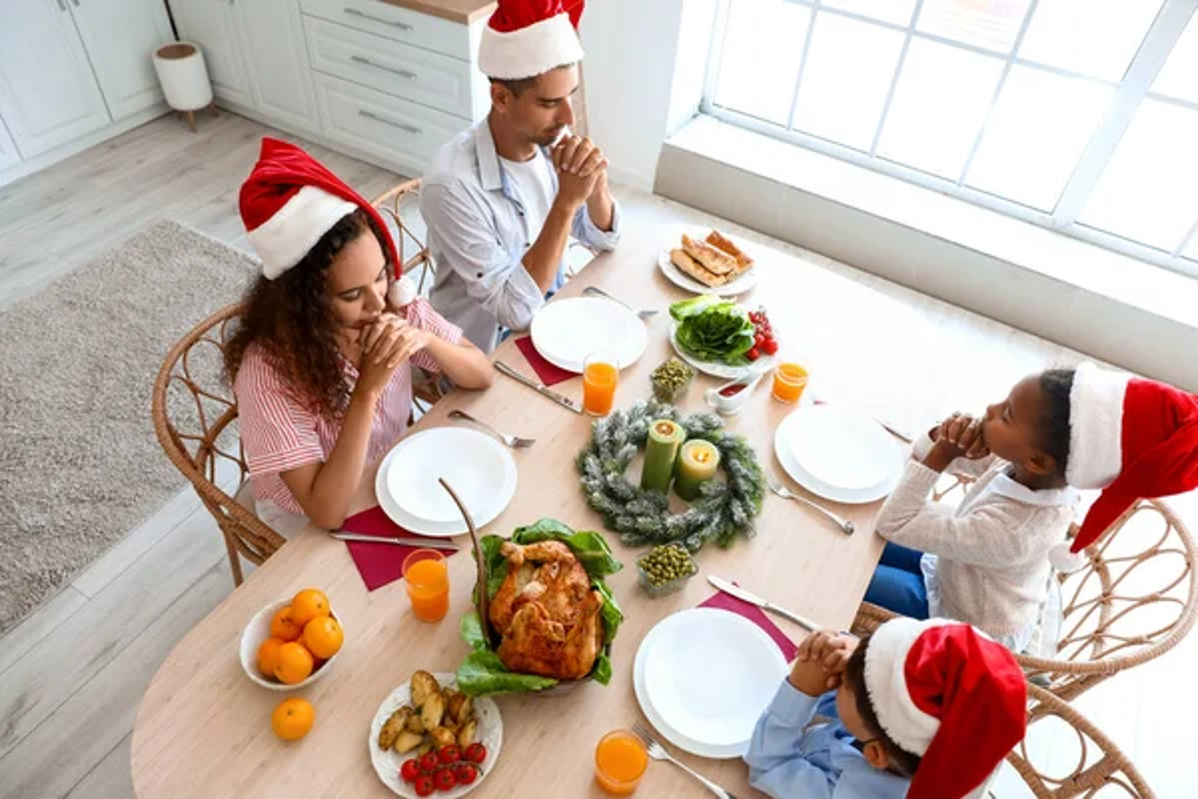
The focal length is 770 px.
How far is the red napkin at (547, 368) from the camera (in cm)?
168.3
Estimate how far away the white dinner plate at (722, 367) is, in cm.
169.9
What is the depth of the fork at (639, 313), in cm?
186.6
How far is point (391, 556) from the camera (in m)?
1.314
